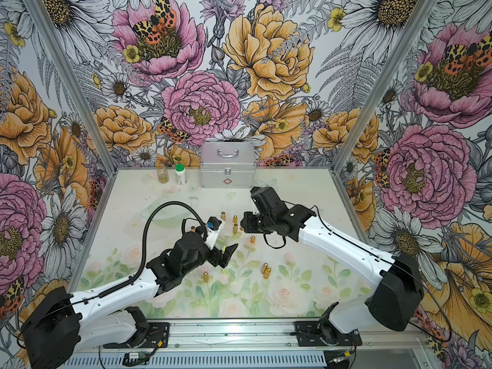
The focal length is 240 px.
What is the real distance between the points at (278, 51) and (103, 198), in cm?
101.2
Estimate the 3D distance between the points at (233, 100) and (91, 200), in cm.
77.8
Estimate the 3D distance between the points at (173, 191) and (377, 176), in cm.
89.3
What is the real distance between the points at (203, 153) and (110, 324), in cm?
74.9
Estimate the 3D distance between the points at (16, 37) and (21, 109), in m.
0.203
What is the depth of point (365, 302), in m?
0.501
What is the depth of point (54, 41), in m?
0.791
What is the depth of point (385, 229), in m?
0.928
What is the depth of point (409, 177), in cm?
81.0
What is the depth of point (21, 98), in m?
0.685
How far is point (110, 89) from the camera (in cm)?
94.4
